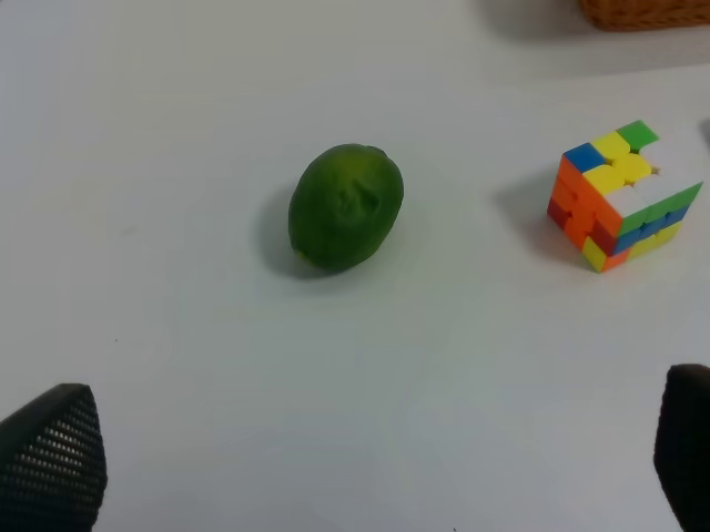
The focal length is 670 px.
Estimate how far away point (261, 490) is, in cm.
29.3
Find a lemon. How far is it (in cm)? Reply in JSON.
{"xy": [345, 206], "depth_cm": 31.8}
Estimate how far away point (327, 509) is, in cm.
28.6
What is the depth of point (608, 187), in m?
0.311
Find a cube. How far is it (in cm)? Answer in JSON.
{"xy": [621, 196], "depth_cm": 30.8}
